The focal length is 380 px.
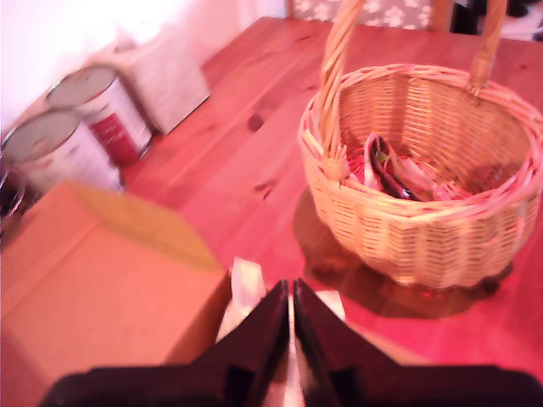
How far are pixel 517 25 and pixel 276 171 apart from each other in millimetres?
1177

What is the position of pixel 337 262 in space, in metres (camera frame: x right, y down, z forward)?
(0.062, 0.057, 0.398)

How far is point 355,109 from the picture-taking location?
430 mm

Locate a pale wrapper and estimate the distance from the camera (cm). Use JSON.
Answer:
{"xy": [246, 285], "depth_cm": 30.2}

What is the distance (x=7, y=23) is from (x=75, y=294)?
1.181 ft

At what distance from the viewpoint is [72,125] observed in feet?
1.533

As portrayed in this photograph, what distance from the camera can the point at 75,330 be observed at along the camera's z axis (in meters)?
0.350

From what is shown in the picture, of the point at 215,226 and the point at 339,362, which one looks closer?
the point at 339,362

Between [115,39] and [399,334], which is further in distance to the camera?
[115,39]

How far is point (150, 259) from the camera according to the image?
383 mm

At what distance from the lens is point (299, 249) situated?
41.9 cm

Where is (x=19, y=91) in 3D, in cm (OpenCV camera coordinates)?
(-34.6, -15.6, 51.7)

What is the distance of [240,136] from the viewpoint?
0.575 m

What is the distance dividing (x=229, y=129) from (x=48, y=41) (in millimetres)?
269

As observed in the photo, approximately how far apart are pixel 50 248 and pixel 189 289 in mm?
193

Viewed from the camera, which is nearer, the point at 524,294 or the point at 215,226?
the point at 524,294

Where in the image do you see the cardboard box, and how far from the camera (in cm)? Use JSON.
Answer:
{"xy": [102, 270], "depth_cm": 39.2}

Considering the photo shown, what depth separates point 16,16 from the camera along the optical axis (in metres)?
0.484

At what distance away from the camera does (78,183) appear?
0.418 metres
